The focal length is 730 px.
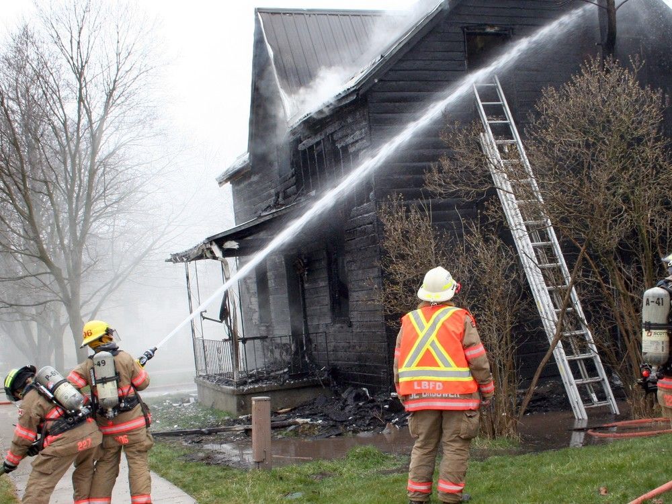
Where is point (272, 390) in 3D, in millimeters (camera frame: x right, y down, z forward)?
(-1072, 2342, 12297)

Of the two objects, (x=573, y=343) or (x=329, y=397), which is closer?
(x=573, y=343)

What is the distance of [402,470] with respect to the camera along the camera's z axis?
7.21 meters

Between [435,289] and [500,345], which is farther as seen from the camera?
[500,345]

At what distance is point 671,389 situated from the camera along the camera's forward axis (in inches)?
190

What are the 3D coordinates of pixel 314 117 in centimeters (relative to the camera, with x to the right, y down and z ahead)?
(-38, -238, 1294)

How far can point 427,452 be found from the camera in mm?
5211

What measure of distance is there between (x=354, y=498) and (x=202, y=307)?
18.2 feet

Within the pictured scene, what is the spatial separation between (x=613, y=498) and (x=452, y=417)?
47.0 inches

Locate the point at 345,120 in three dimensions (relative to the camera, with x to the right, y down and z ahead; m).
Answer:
(0.16, -2.22, 12.32)

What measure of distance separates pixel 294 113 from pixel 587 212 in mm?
7784

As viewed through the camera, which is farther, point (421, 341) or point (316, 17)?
point (316, 17)

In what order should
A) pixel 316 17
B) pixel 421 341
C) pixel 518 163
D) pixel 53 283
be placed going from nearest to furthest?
pixel 421 341, pixel 518 163, pixel 316 17, pixel 53 283

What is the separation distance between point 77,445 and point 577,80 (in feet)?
21.5

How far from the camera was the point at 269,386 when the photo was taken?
12.3 metres

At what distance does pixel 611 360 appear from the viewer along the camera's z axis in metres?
8.68

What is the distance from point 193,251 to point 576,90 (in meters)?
6.83

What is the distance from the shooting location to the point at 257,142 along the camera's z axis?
1667 cm

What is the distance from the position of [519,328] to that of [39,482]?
26.8 ft

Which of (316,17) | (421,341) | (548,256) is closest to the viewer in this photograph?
(421,341)

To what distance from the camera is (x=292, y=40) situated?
1534cm

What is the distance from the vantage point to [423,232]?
842 cm

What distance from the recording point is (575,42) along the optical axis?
1291cm
